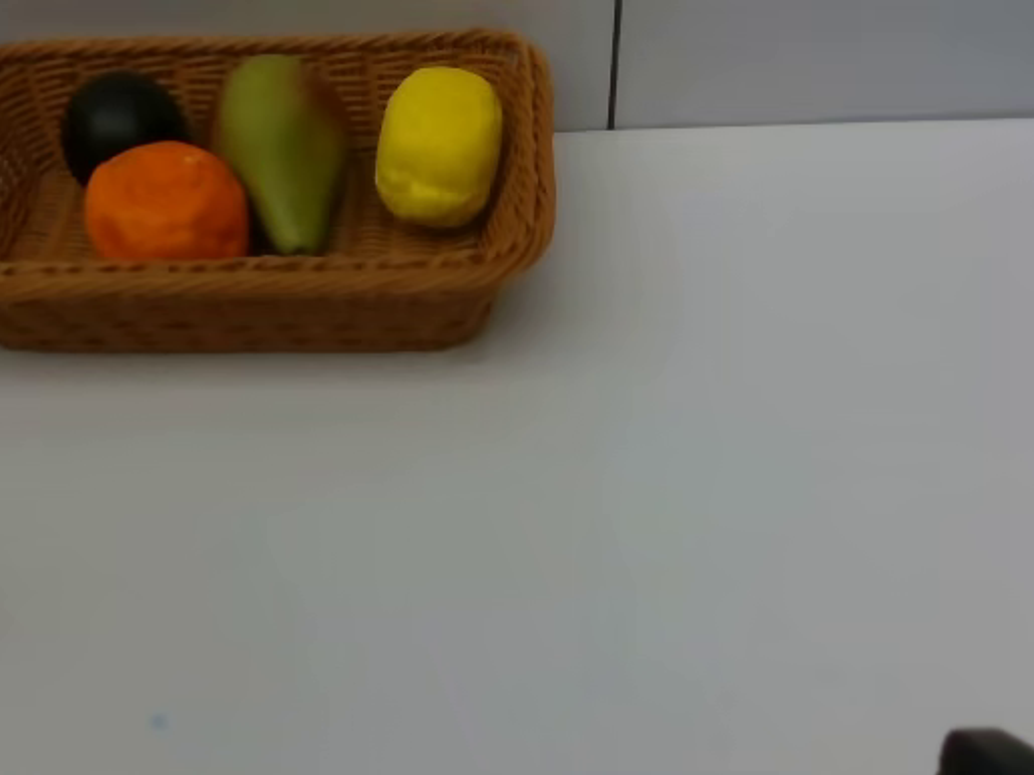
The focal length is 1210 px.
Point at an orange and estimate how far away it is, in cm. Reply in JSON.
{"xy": [169, 201], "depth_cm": 53.5}
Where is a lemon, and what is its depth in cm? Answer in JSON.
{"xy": [440, 131], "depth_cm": 55.5}
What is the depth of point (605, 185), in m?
0.634
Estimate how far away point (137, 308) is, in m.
0.518
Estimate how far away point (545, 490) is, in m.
0.495
